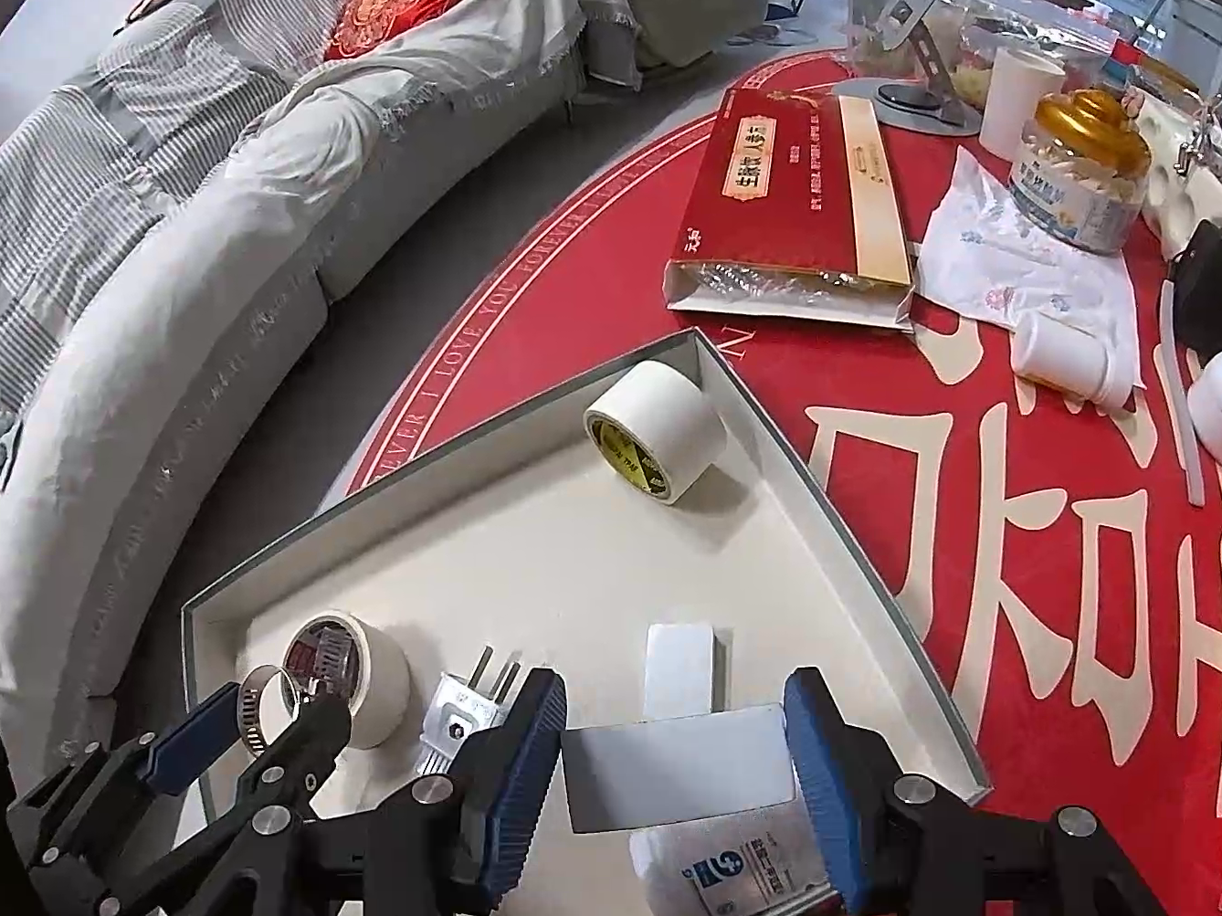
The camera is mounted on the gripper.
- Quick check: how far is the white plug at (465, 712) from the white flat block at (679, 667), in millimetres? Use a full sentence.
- Measured in 3D, the distance from the white plug to the white flat block is 77mm.
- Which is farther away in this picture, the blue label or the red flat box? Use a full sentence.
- Of the blue label and the red flat box, the one sitting further away is the red flat box.
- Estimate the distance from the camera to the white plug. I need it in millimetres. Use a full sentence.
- The depth of the white plug is 180mm.
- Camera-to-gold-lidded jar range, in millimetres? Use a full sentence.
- In camera coordinates, the gold-lidded jar has a depth of 233mm.
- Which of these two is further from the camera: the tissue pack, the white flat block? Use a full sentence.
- For the tissue pack versus the white flat block, the deeper object is the tissue pack.
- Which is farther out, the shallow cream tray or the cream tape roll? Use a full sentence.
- Comparing how far the shallow cream tray and the cream tape roll are from the camera, the farther is the shallow cream tray.
